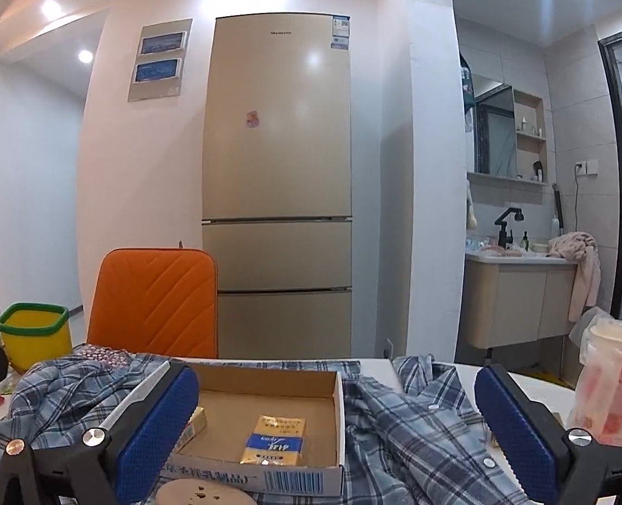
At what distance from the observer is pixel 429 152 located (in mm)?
1203

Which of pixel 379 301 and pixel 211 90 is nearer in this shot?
pixel 211 90

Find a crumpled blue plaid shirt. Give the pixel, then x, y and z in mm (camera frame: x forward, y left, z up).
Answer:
(425, 489), at (208, -89, -193)

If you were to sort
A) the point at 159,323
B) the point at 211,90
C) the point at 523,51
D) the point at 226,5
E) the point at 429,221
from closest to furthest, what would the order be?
the point at 159,323 → the point at 211,90 → the point at 429,221 → the point at 226,5 → the point at 523,51

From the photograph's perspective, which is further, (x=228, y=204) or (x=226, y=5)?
(x=226, y=5)

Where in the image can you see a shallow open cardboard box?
(333, 417)

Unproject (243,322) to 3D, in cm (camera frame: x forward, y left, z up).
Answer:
(113.5, 23.8, -24.2)

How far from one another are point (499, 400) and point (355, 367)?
453 mm

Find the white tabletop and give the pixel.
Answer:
[544, 391]

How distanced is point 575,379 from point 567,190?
1183mm

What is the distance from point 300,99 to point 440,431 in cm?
108.7

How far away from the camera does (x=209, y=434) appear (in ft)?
1.040

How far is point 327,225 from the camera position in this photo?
1.125 m

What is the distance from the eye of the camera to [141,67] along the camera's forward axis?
58.01 inches

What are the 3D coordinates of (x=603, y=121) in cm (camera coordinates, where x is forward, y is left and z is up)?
(121.6, -162.8, 78.3)

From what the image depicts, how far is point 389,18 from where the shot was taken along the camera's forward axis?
1349 mm

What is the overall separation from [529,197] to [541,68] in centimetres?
99.3

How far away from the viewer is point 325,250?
1.131 meters

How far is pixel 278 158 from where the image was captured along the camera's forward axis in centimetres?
109.3

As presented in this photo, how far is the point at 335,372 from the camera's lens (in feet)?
1.315
